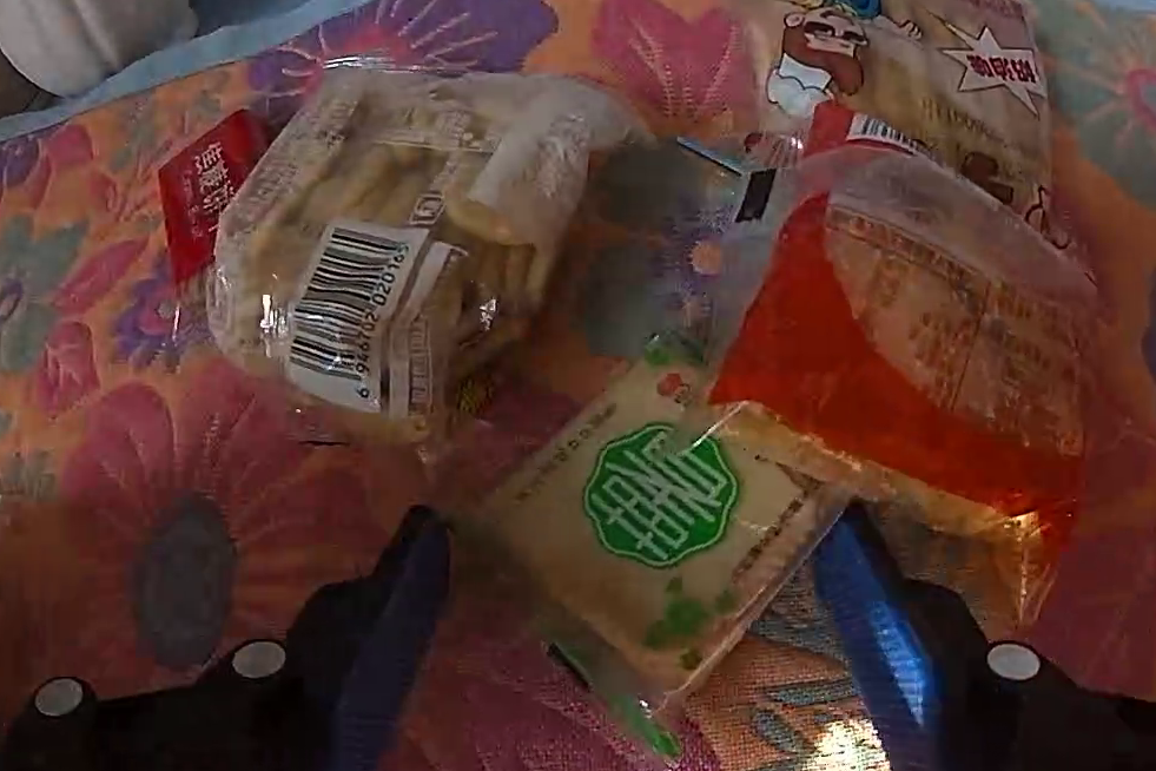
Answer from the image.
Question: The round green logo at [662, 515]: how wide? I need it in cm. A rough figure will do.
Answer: 2 cm

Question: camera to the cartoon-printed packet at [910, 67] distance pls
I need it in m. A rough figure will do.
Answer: 0.13 m

